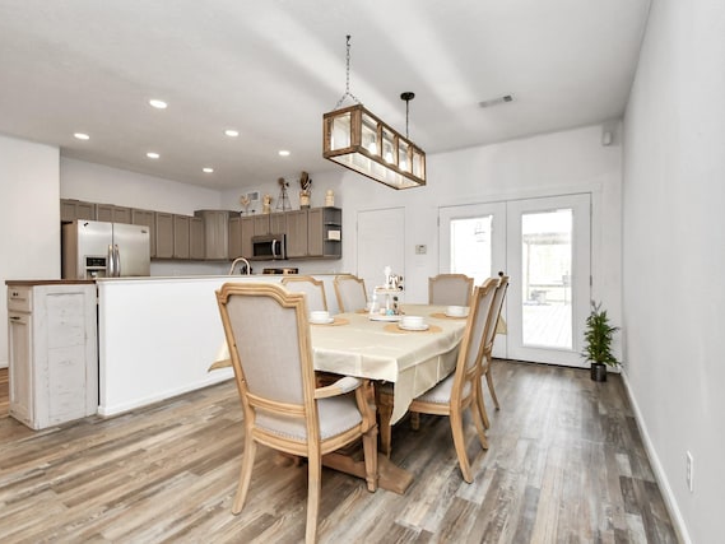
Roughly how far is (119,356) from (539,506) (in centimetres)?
303

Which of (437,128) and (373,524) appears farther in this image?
(437,128)

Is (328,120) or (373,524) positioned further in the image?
(328,120)

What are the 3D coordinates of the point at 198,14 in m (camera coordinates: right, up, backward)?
(-1.01, 1.57, -2.28)

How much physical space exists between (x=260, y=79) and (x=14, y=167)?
3.50 meters

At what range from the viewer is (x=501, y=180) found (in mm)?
4673

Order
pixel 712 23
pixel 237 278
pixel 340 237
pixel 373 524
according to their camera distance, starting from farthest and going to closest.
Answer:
pixel 340 237
pixel 237 278
pixel 373 524
pixel 712 23

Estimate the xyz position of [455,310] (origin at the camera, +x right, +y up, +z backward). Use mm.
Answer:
(706, -291, -2890)

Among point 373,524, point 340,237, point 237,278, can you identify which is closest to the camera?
point 373,524

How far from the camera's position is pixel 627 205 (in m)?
3.50

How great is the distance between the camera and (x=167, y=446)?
237cm

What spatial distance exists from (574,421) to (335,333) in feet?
6.40

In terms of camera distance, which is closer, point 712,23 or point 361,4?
point 712,23

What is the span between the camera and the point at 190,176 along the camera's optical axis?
626cm

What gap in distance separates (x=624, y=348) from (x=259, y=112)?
4283mm

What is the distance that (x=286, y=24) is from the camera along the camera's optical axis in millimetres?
2393

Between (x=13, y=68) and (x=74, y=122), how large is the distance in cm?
113

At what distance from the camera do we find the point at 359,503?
1.80 meters

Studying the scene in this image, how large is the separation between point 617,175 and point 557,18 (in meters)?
2.30

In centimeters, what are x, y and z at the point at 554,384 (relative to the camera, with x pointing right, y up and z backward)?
(186, -109, -370)

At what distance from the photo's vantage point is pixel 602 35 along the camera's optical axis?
2.55 meters

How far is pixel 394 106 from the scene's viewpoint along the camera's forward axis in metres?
3.61

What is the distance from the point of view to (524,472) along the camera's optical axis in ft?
6.87
